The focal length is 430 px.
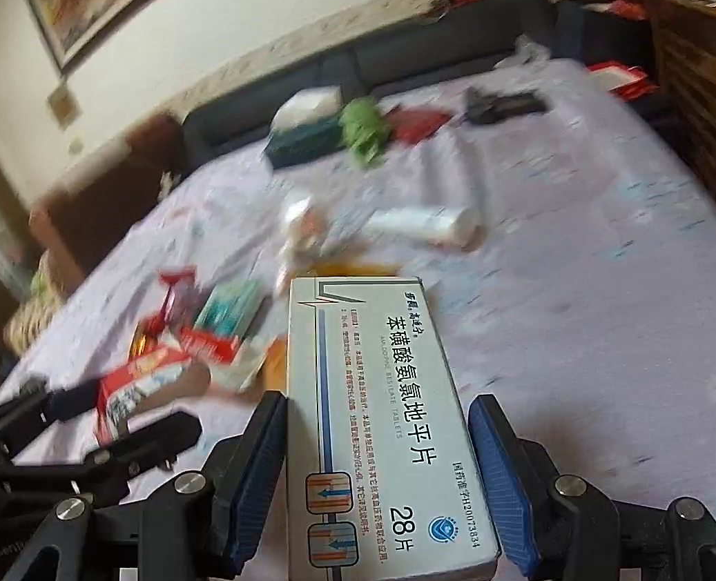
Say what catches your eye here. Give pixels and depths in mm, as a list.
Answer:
- white pill box (377,436): 105 mm

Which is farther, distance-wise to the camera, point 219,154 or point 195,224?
point 219,154

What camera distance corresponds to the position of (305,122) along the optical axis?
64.4 cm

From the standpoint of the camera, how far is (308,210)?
0.361m

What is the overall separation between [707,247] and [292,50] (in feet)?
6.443

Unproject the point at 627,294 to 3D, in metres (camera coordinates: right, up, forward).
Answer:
(0.163, -0.003, 0.221)

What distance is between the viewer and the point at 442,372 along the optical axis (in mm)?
121

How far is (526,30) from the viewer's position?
1.242 metres

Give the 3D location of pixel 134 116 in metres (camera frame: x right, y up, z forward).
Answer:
(-1.358, 1.046, 2.150)

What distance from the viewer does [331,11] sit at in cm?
159.2

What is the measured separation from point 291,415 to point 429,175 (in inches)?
14.90

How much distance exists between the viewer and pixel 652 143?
0.332 meters

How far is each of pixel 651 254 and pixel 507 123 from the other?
323 mm

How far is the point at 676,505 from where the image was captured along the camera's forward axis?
5.8 cm

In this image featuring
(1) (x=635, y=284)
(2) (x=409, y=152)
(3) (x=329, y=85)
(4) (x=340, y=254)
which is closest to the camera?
(1) (x=635, y=284)

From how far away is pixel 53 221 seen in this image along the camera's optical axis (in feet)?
4.654

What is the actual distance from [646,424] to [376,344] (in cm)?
14.1

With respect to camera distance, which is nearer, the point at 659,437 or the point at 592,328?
the point at 659,437
